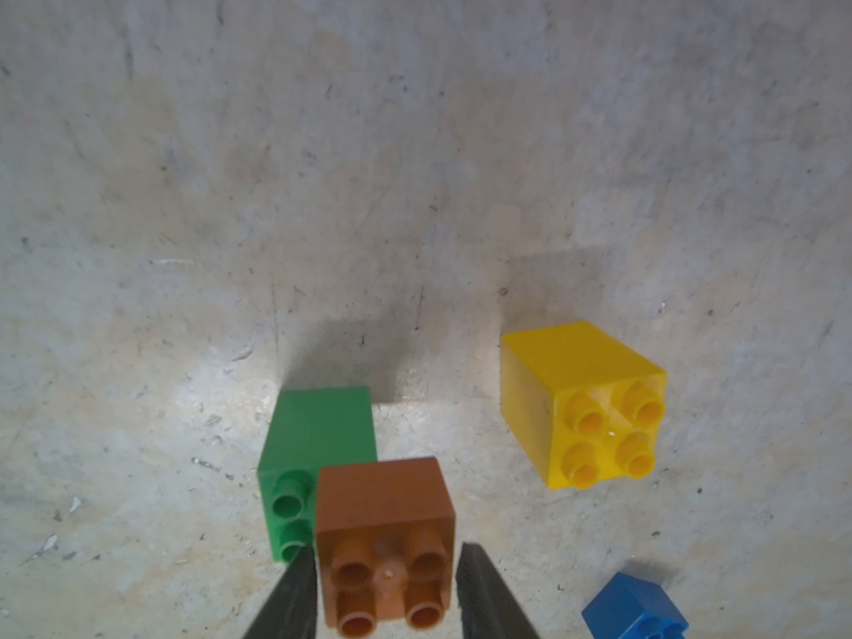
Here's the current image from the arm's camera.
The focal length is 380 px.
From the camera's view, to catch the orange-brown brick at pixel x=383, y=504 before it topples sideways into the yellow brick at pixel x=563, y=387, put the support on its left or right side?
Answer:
Right.
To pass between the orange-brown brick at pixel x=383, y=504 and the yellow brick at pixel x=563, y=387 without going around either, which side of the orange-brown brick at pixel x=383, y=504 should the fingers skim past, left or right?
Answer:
Right.
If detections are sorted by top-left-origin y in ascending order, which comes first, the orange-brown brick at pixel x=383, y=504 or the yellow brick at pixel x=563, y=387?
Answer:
The yellow brick.
